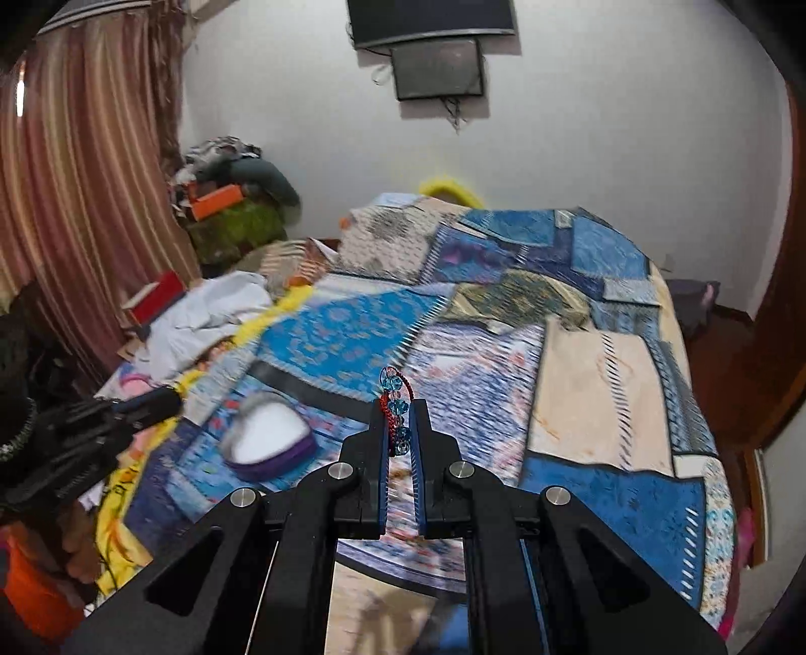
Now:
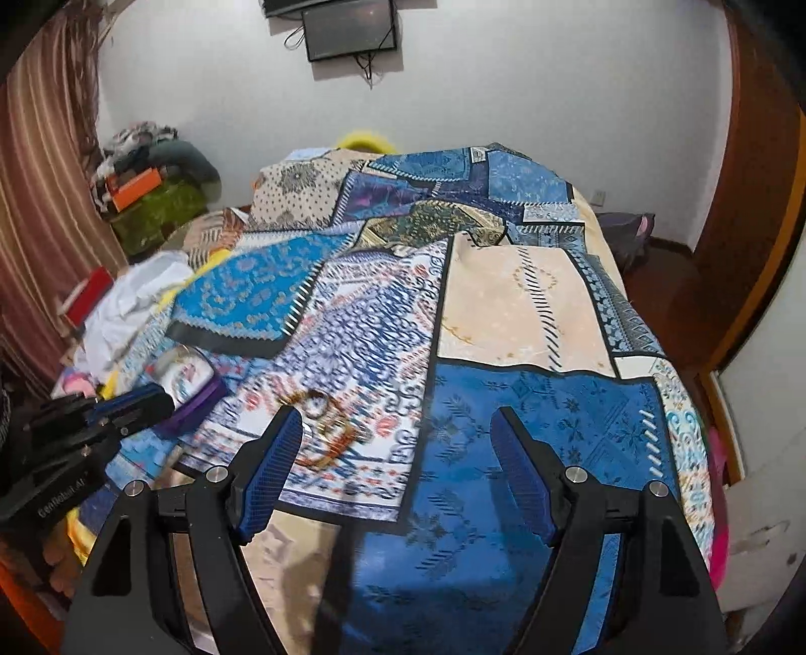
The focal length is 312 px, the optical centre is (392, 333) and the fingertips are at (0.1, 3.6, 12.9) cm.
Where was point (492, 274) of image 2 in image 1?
[579, 363]
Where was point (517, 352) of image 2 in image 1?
[594, 450]
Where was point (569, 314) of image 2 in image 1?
[642, 410]
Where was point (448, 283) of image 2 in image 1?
[542, 374]
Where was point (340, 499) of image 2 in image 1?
[435, 574]
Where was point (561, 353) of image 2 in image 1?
[632, 452]
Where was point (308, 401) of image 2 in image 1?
[407, 478]
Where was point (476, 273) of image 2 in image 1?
[565, 362]
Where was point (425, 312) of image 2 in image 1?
[521, 403]
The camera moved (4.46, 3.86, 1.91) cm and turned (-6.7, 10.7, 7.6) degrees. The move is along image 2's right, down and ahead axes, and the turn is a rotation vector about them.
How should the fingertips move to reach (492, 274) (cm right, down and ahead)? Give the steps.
Same point in image 1: (579, 363)
Lens distortion: too large to triangulate
Depth by eye ~ 33.7 cm
Right of the camera ~ 11.4 cm
Down from the camera ~ -6.7 cm
Offset = (right, down, depth) - fingertips = (11.4, -6.7, 33.7) - (0.1, 3.6, 12.9) = (11.3, -10.3, 20.8) cm
Between the fingers? no
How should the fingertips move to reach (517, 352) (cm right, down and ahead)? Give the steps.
Same point in image 1: (594, 450)
Lens distortion: too large to triangulate
Depth by eye ~ 24.2 cm
Right of the camera ~ 10.3 cm
Down from the camera ~ 1.6 cm
Offset = (right, down, depth) - fingertips = (10.3, 1.6, 24.2) - (0.1, 3.6, 12.9) = (10.2, -2.0, 11.3) cm
Between the fingers? no
